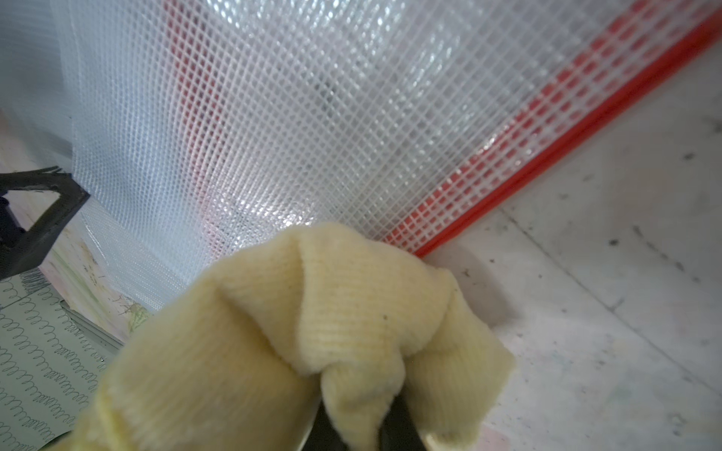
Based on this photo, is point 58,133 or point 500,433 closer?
point 500,433

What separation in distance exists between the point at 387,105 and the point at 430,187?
1.10 inches

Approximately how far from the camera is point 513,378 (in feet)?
0.36

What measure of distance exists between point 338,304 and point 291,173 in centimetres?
5.7

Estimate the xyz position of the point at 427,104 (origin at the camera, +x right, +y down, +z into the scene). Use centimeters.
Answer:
(2.0, -3.2, 7.3)

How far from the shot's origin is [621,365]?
0.285ft

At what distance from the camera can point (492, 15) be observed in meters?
0.06

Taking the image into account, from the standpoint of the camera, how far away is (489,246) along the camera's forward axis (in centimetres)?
8.6

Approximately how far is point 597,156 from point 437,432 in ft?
0.28

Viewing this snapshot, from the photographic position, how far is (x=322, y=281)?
0.07m

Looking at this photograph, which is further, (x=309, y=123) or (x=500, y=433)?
(x=500, y=433)

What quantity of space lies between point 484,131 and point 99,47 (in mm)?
163

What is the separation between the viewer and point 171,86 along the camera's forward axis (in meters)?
0.11

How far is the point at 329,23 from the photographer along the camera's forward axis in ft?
0.24

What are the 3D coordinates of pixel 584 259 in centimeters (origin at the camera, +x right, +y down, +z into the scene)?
(6.9, 1.0, 7.6)

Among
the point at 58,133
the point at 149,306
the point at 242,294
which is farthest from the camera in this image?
the point at 149,306

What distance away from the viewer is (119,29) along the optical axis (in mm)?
103
